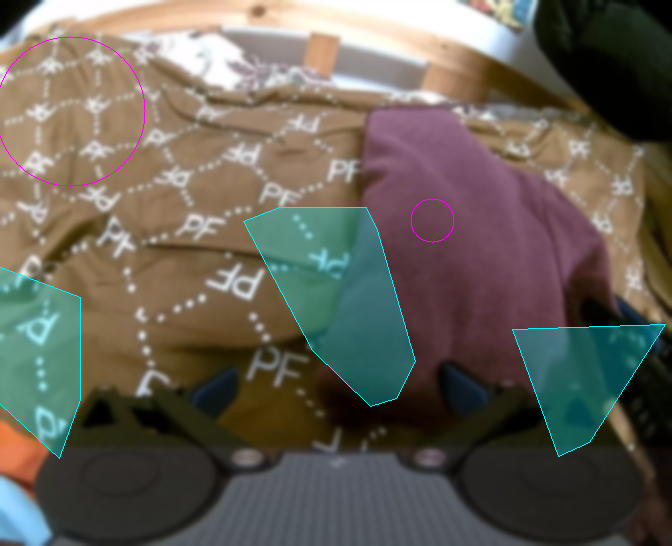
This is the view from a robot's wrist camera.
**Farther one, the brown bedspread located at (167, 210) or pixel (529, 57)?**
pixel (529, 57)

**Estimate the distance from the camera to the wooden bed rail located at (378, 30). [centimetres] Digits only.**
33.4

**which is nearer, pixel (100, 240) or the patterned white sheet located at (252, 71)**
pixel (100, 240)

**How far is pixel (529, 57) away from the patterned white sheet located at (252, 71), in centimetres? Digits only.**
49.9

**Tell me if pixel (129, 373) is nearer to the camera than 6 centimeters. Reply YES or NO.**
NO

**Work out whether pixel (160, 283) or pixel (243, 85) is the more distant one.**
pixel (243, 85)

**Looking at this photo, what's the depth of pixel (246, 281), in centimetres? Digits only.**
19.8

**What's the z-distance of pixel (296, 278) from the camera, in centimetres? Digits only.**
21.1

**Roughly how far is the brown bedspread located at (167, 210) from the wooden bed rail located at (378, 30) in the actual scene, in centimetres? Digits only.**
39.1

